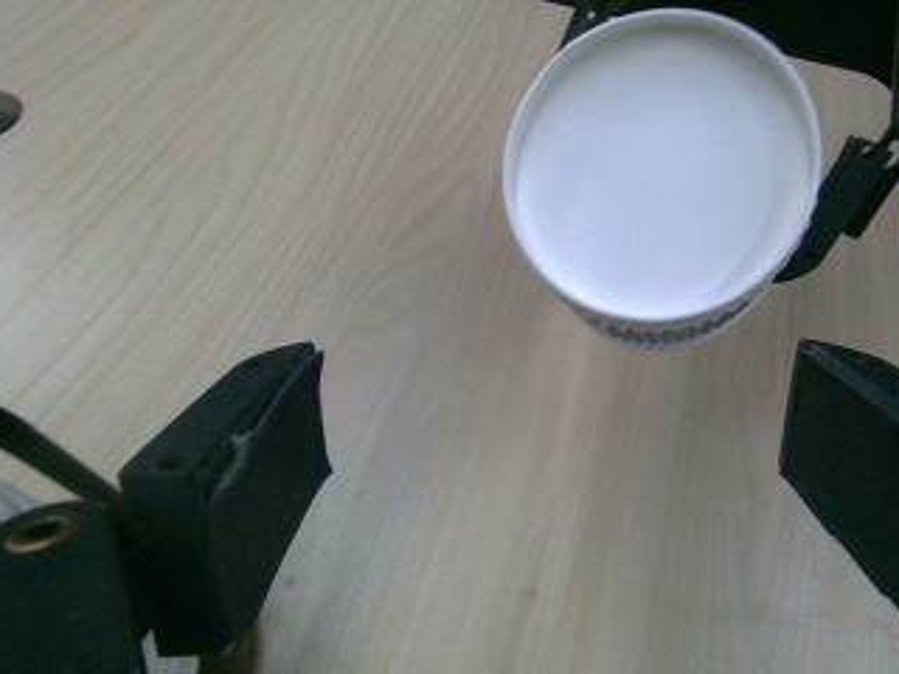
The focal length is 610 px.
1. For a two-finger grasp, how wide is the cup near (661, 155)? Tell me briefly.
Best guess: 5.8 centimetres.
